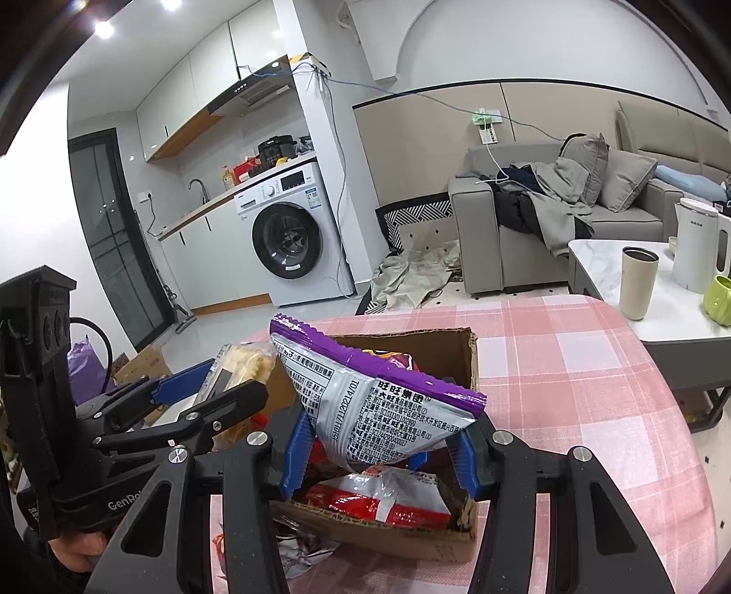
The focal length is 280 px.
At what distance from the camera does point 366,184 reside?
2.085 meters

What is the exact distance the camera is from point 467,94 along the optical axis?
166.0 cm

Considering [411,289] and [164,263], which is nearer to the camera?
[411,289]

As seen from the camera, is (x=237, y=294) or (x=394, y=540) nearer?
(x=394, y=540)

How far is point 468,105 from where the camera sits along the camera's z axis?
1.712 metres

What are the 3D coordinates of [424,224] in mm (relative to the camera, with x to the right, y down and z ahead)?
(396, -819, 2361)

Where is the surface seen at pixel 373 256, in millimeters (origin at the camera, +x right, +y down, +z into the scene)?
(-44, -468, 2122)

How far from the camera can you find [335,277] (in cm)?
207.3

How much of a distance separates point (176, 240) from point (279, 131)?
1.462 metres

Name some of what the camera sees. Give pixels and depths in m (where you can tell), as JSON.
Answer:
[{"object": "beige tumbler", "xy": [637, 283]}, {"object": "cardboard box", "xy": [433, 351], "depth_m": 0.285}, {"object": "green mug", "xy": [720, 299]}, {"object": "white coffee table", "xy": [603, 261], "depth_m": 0.807}, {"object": "white kettle", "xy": [699, 246]}]

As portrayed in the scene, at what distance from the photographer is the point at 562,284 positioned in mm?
1483

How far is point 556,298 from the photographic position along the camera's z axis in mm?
484

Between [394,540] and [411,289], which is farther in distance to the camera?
[411,289]

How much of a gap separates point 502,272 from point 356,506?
66.45 inches

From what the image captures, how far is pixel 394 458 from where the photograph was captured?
9.3 centimetres

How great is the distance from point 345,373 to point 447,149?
94.92 inches

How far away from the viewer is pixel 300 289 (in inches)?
85.72

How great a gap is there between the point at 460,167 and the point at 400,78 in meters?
0.965
